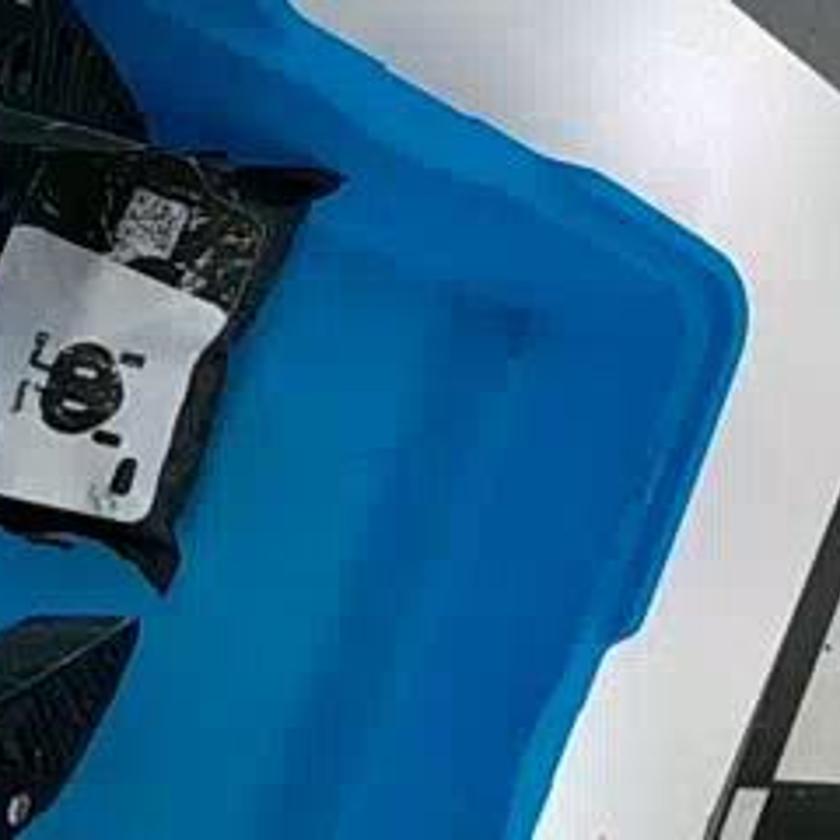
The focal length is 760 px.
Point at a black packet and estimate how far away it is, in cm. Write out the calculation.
Location: (96, 295)
Edges: (3, 526), (160, 155)
Apparent size = √((160 - 3)² + (526 - 155)²) = 403 px
Actual size ≈ 10.2 cm
Depth = focal length × actual size / apparent size = 760 × 10.2 / 403 = 19.2 cm
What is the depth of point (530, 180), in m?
0.192
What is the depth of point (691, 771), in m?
0.373
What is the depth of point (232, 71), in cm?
17.1
